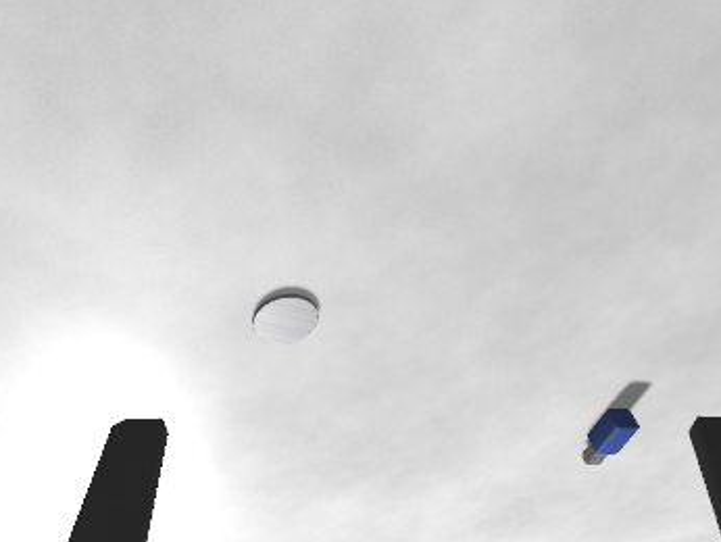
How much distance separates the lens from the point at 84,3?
18.4cm

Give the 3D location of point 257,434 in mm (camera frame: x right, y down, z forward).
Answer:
(-42, 66, 309)

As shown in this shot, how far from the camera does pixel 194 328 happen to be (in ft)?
0.859

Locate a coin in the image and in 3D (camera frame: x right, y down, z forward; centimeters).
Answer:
(284, 317), at (-2.6, 1.6, 26.5)

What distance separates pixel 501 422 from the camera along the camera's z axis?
13.57 inches

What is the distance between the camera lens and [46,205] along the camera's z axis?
0.712 feet

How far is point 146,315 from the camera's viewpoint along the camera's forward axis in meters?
0.253

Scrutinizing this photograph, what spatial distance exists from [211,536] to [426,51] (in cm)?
24.6

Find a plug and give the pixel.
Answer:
(609, 434)

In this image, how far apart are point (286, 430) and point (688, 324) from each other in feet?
0.584

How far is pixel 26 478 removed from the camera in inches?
11.56

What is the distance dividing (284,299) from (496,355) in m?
0.100

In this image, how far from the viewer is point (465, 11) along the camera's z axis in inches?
8.16

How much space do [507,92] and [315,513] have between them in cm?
22.3

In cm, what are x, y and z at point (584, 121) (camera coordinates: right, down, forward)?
(7.1, -4.7, 24.1)

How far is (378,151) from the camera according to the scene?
0.757 feet
